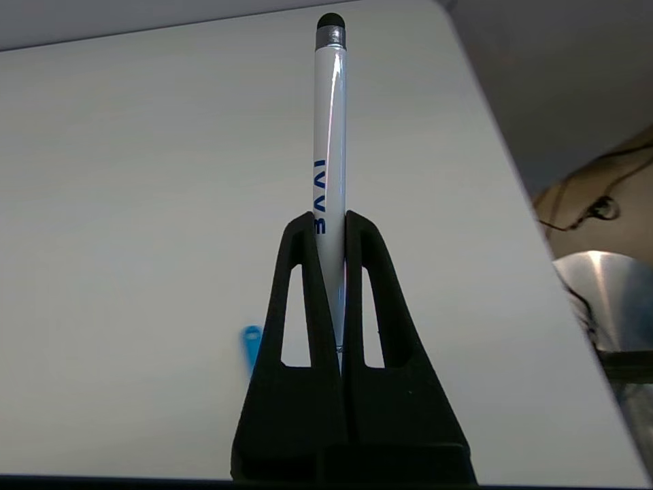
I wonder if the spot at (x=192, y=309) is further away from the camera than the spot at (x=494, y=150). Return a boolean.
False
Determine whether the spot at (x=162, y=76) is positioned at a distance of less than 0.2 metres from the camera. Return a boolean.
False
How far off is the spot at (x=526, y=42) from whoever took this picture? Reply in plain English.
Close to 0.501 metres.
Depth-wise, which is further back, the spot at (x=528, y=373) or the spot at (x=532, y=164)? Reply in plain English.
I'd go with the spot at (x=532, y=164).
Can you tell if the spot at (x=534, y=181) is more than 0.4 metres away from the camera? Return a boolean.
True
